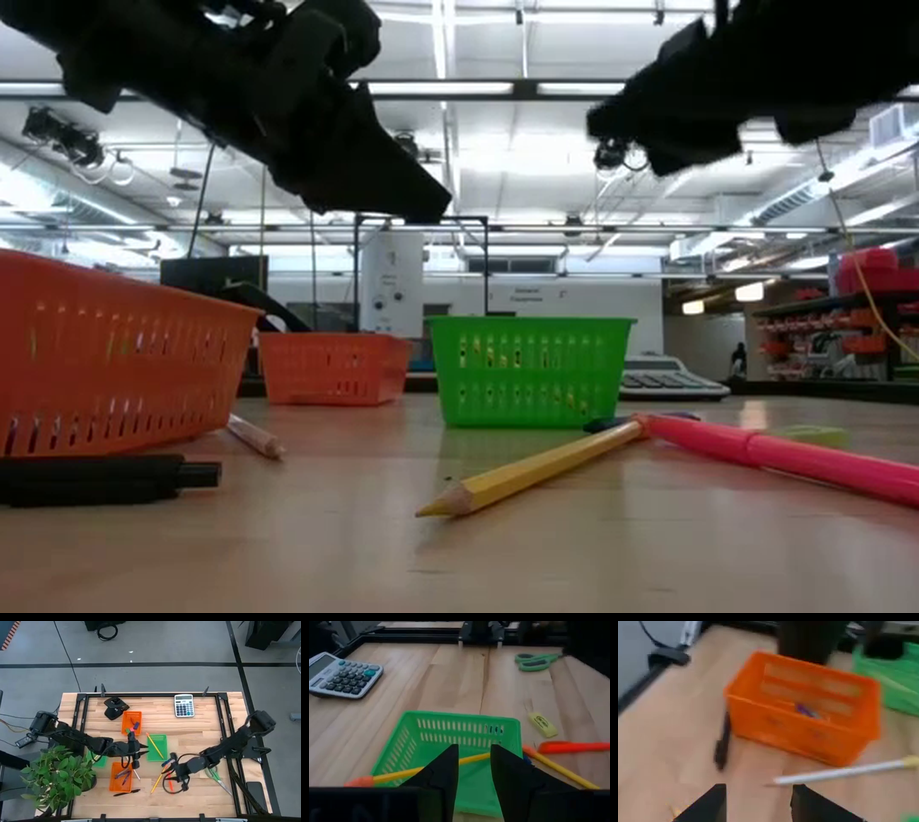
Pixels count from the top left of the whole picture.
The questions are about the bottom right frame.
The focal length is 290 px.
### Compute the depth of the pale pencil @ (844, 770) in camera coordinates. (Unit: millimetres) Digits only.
292

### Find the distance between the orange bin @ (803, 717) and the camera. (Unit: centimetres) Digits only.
26.5

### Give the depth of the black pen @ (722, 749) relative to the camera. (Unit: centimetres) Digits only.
29.7

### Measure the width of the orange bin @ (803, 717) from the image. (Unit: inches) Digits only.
5.9

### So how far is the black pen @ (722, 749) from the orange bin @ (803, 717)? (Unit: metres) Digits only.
0.087

